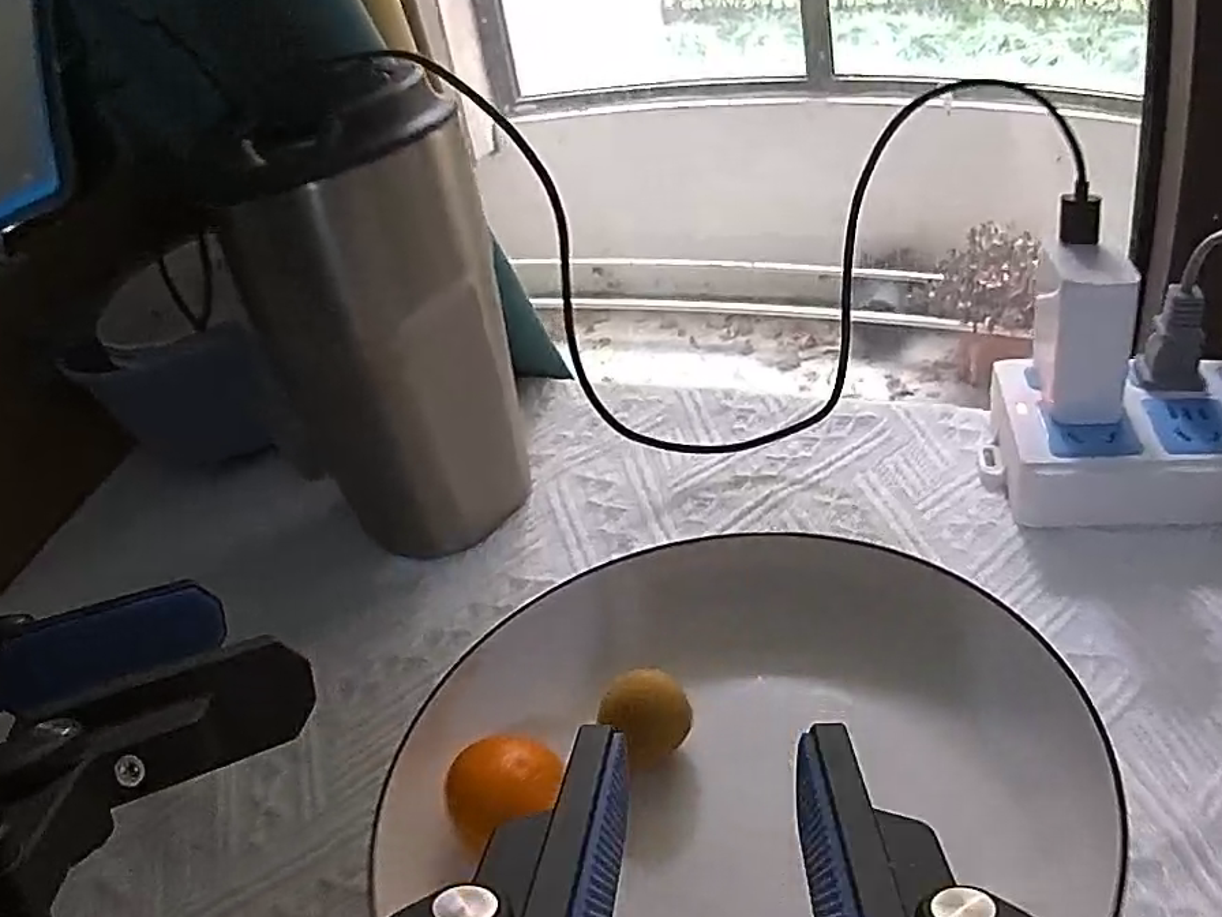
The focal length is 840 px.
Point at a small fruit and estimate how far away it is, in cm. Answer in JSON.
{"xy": [648, 711], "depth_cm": 20.9}
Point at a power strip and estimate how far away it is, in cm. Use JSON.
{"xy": [1132, 442], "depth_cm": 25.7}
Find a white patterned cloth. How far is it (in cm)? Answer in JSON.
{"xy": [723, 470], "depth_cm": 31.6}
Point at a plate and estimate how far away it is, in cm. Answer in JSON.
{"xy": [928, 674], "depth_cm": 21.8}
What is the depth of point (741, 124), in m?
1.65
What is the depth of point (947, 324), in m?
1.50
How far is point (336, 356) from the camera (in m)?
0.24
